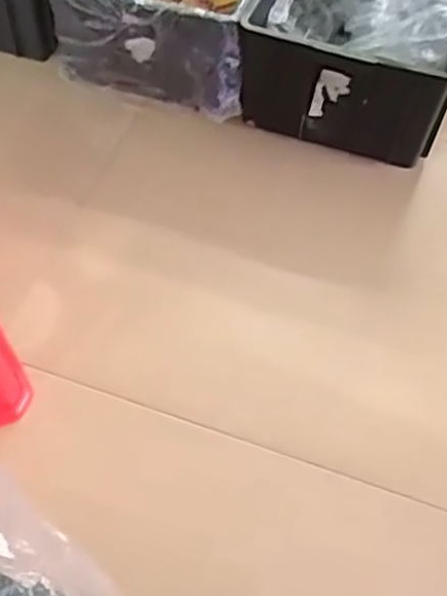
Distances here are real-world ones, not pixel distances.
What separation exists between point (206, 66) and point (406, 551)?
2.885 feet

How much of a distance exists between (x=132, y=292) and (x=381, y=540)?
0.58 m

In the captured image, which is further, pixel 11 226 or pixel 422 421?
pixel 11 226

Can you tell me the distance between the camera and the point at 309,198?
128.3 cm

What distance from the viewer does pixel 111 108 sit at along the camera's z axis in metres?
1.38

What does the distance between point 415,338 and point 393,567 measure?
382mm

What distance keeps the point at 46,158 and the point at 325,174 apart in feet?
1.70

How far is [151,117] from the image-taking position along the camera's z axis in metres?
1.37

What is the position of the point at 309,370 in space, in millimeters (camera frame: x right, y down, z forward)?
(141, 120, 1173)

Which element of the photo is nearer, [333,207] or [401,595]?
[401,595]

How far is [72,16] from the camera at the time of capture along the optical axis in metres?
1.29

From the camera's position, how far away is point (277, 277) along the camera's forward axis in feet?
4.04

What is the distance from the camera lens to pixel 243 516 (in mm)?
1235

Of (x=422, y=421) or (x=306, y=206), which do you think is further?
(x=306, y=206)

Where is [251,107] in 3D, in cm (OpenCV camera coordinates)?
(5.1, -34.8, 133.5)

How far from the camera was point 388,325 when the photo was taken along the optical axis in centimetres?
121.2

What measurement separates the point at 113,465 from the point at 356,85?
0.77 meters

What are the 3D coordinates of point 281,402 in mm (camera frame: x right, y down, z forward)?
(92, 168, 1125)

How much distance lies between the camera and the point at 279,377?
3.802 ft

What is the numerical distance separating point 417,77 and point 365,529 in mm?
735

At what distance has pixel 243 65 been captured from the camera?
1295 mm
